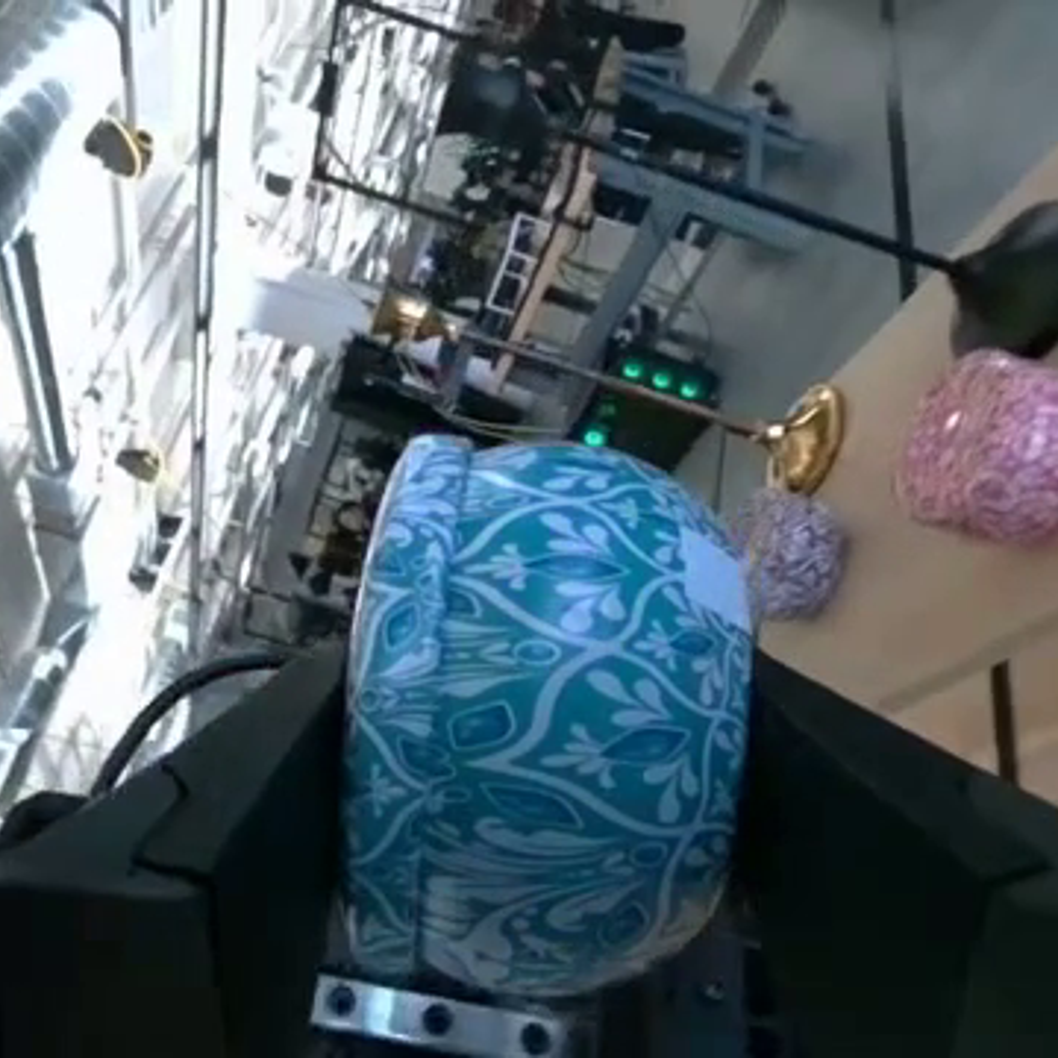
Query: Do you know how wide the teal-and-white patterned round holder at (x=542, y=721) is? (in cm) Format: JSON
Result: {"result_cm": 3.8}
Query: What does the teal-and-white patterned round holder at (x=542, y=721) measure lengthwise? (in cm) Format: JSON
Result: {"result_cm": 5.7}
